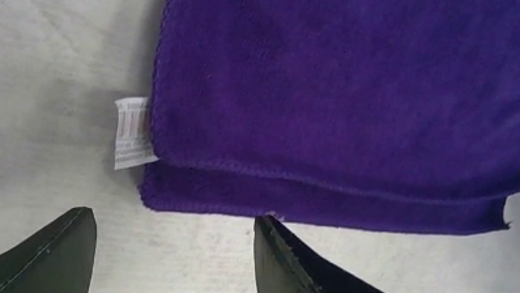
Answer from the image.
### how far is the purple towel at <388, 11> in front of gripper along the direction its pointing
[a] 5 inches
[b] 8 inches
a

### Is the gripper's aim off the white label at <135, 151> by no more than 2 inches?
[a] Yes
[b] No
a

### Find the left/right offset of the purple towel at <388, 11> relative to the tips of the gripper.
[a] 4 inches right
[b] 4 inches left
a

